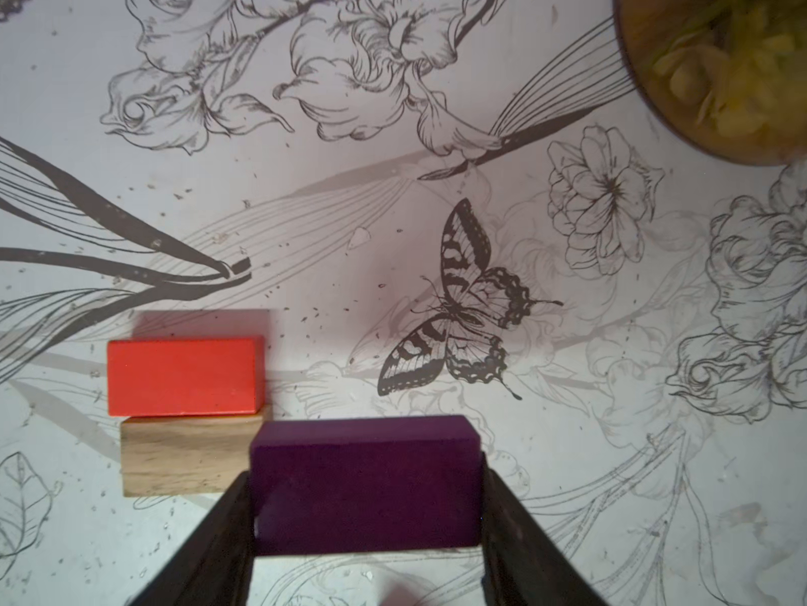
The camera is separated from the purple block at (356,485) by 9 centimeters.
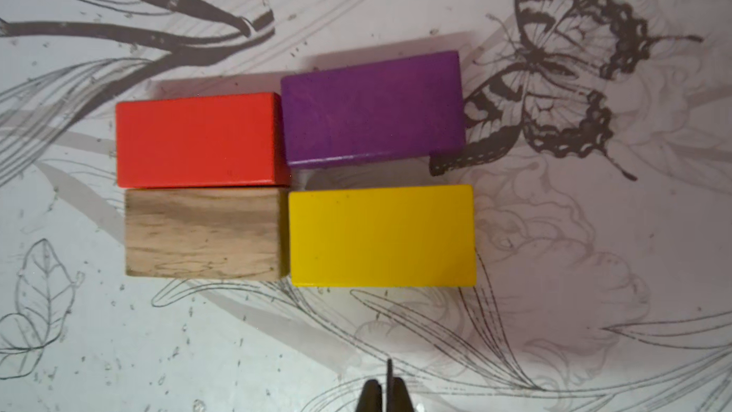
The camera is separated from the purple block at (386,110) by 11 centimeters.
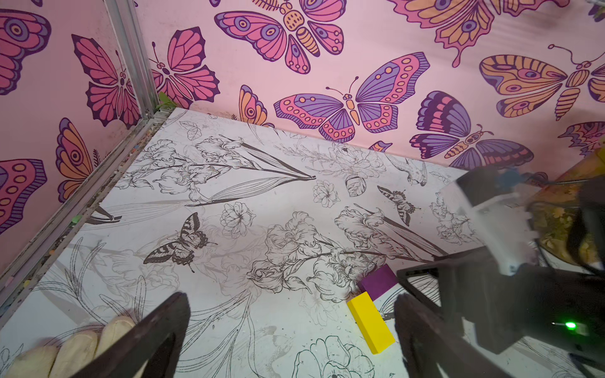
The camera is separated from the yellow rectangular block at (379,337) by 27 centimeters.
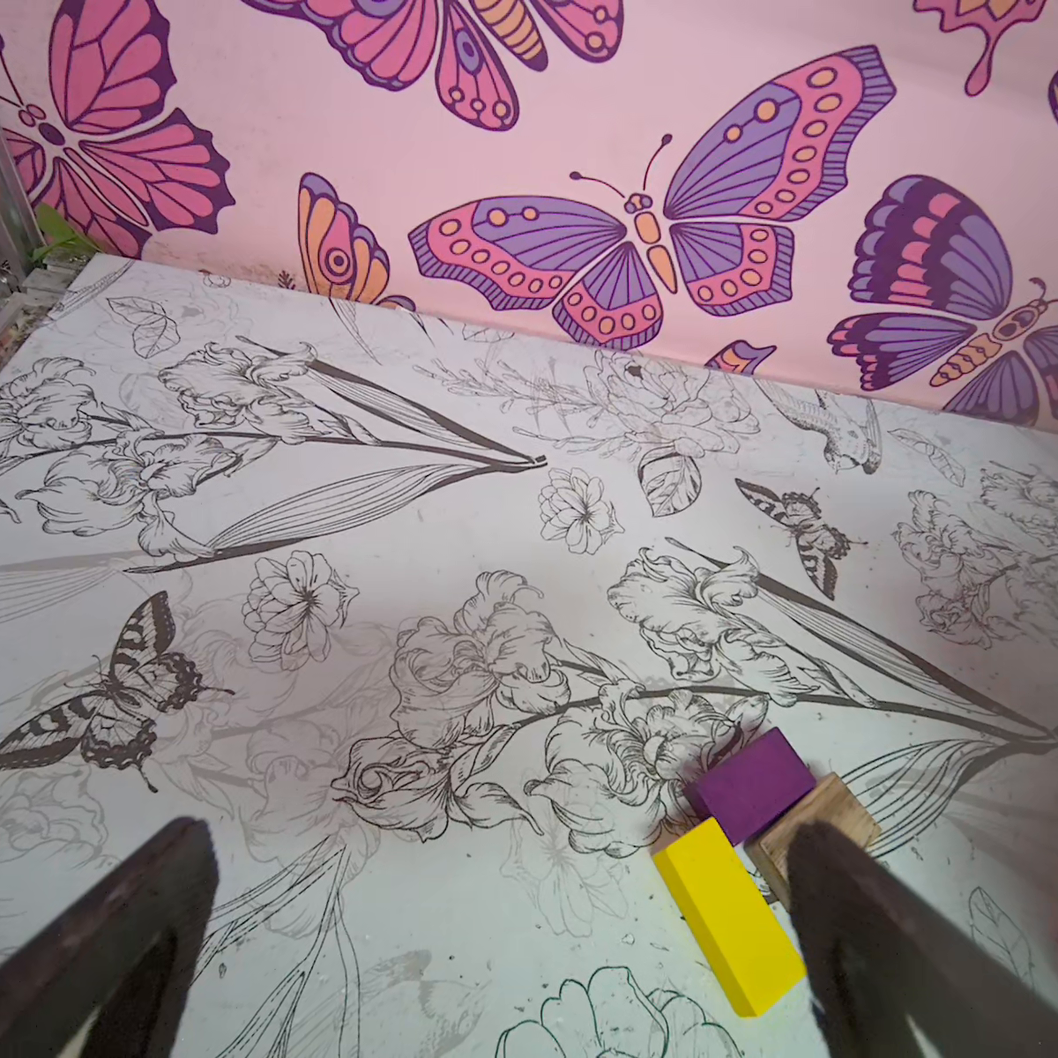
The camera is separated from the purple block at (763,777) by 28 centimeters.
